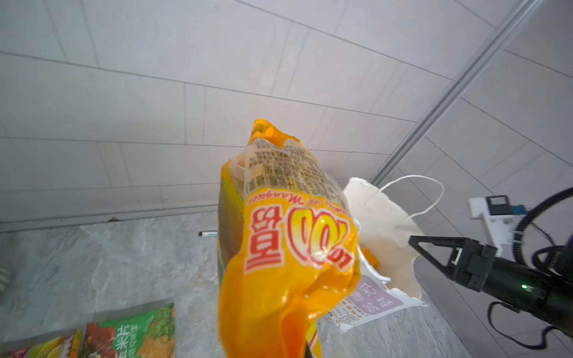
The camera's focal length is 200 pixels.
Input: Which lies at the greater depth: point (287, 106) or point (90, 101)? Reply in plain English.
Output: Probably point (287, 106).
Input: ok so point (394, 110) and point (328, 96), which one is further away from the camera in this shot
Reply in plain English.
Output: Point (394, 110), by depth.
Input: What distance is point (166, 219) from the camera at? Reply in plain English.
Output: I'd say 535 mm.
Input: Estimate the distance between the camera and point (166, 250). Reply in plain English.
Output: Close to 485 mm.
Input: Range to point (443, 230)? Reply in plain English.
Output: Looks like 691 mm.
Input: Quick check: how far is point (166, 250) from point (394, 110)? Reply in plain English.
Output: Just about 751 mm.
